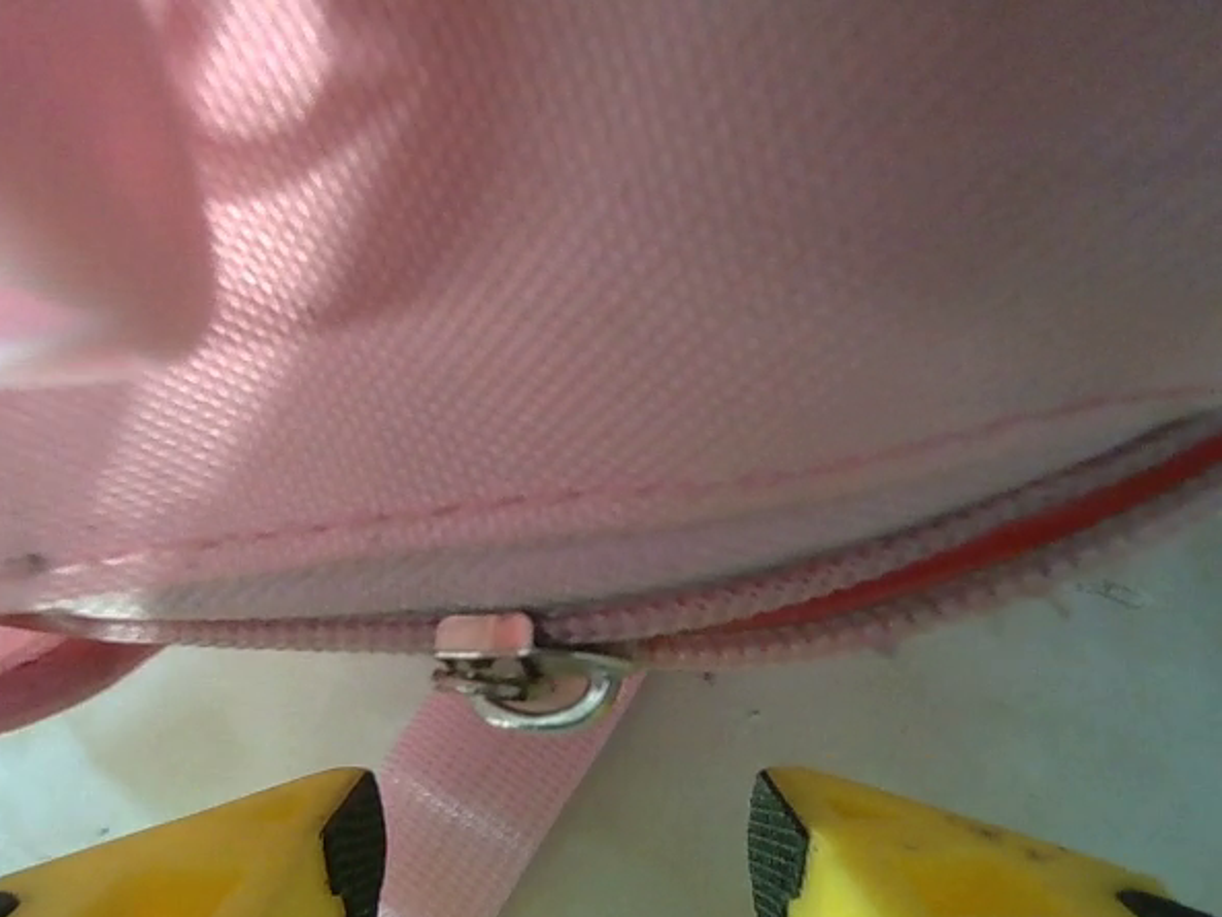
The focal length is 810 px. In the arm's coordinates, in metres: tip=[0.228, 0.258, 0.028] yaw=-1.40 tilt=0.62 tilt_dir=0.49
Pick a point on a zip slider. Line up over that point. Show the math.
Zip slider: pixel (485, 646)
Going straight down, the gripper lands at: (600, 775)
Offset right in the picture: about -0.007 m
Offset up in the picture: about 0.019 m
Picture right, in the arm's axes = (cos(yaw), sin(yaw)) = (cos(-1.40), sin(-1.40)) = (0.170, -0.985)
Picture up, in the arm's axes = (-sin(yaw), cos(yaw)) = (0.985, 0.170)
Move = offset right * picture right + offset up * picture up = -0.007 * (0.170, -0.985) + 0.019 * (0.985, 0.170) = (0.018, 0.010) m
Target = tip + move = (0.228, 0.258) + (0.018, 0.010) = (0.246, 0.268) m
Distance to move = sqrt(0.018^2 + 0.010^2) = 0.021 m
Lined up to begin with (within 0.02 m)? 0.021 >= 0.02, so no
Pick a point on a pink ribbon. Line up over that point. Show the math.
Pink ribbon: pixel (450, 827)
Going straight down, the gripper lands at: (600, 775)
Offset right in the picture: about -0.022 m
Offset up in the picture: about -0.007 m
Picture right, in the arm's axes = (cos(yaw), sin(yaw)) = (cos(-1.40), sin(-1.40)) = (0.170, -0.985)
Picture up, in the arm's axes = (-sin(yaw), cos(yaw)) = (0.985, 0.170)
Move = offset right * picture right + offset up * picture up = -0.022 * (0.170, -0.985) + (-0.007) * (0.985, 0.170) = (-0.011, 0.020) m
Target = tip + move = (0.228, 0.258) + (-0.011, 0.020) = (0.217, 0.278) m
Distance to move = sqrt((-0.011)^2 + 0.020^2) = 0.023 m
Lined up to begin with (within 0.02 m)? 0.023 >= 0.02, so no
